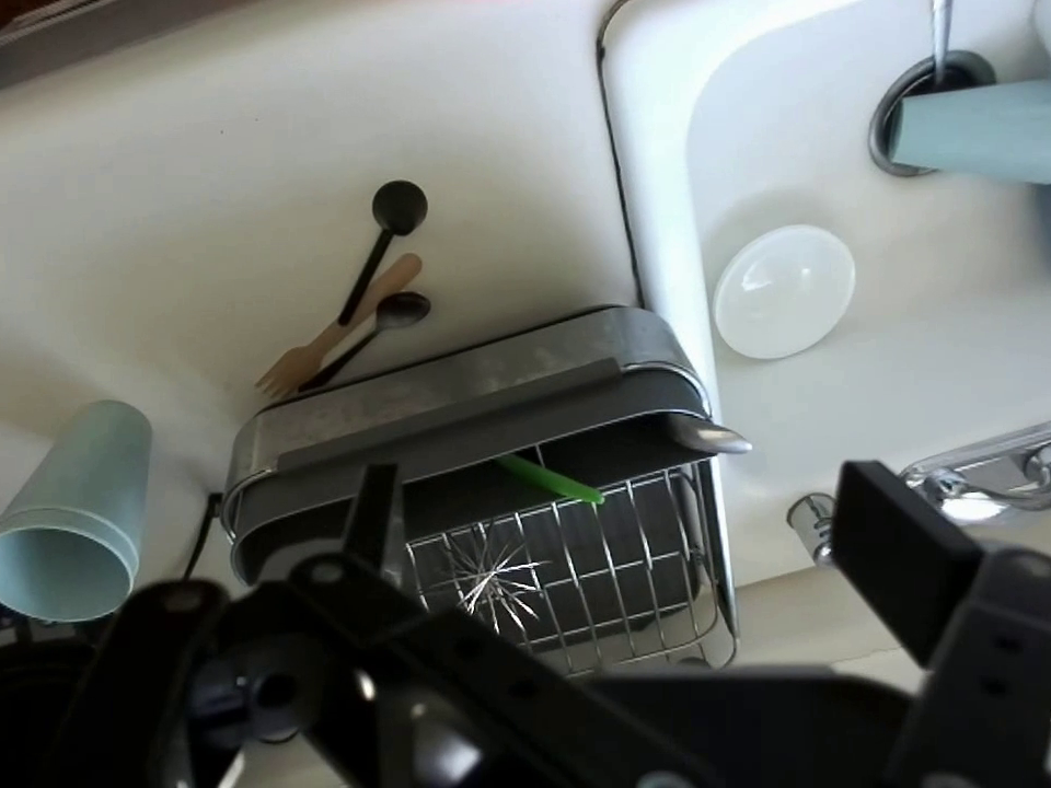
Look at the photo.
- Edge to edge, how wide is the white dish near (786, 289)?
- ~5.5 in
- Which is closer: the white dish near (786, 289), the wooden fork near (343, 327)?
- The wooden fork
